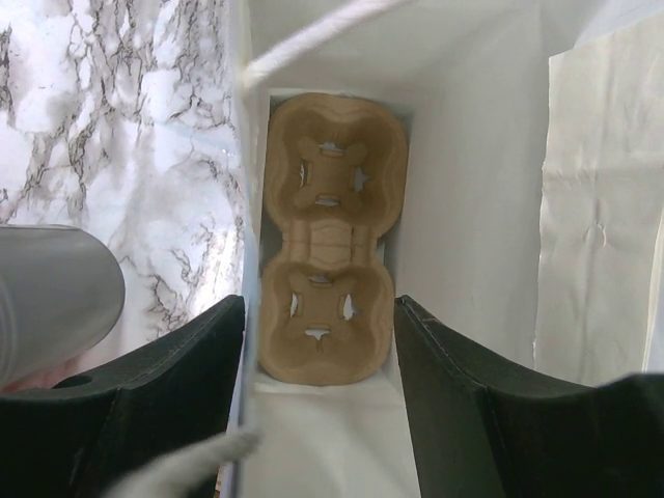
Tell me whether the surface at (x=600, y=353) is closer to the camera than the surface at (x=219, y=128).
yep
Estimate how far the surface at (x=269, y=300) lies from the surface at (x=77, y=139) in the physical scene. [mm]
It's about 199 millimeters.
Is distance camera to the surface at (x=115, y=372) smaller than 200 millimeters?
yep
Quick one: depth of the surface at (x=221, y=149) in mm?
Close to 333 millimeters.
